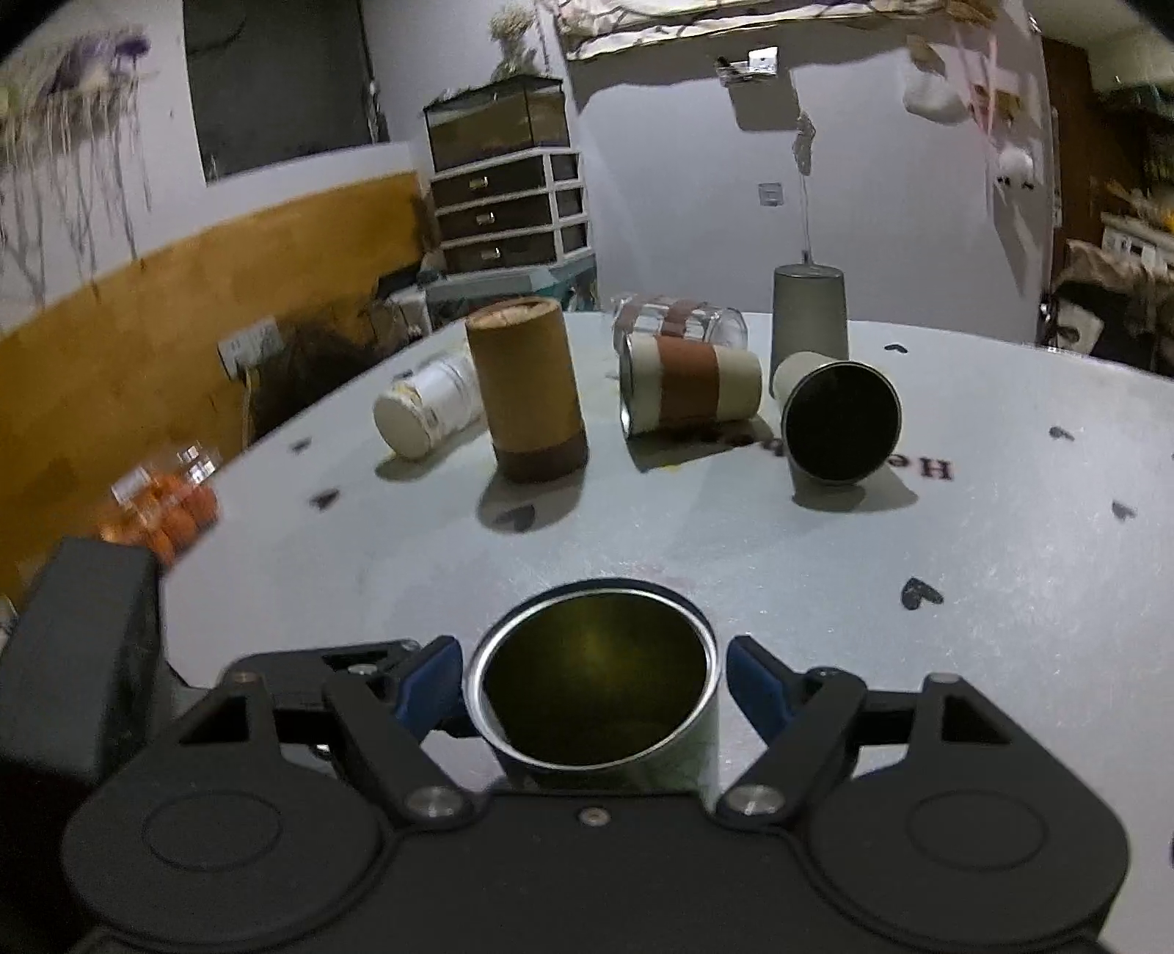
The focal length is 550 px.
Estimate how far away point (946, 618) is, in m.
0.238
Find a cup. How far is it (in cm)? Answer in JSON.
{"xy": [841, 409], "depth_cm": 34.3}
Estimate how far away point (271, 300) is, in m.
1.073
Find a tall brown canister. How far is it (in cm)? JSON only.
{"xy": [519, 346], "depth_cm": 34.9}
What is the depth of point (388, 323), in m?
1.260
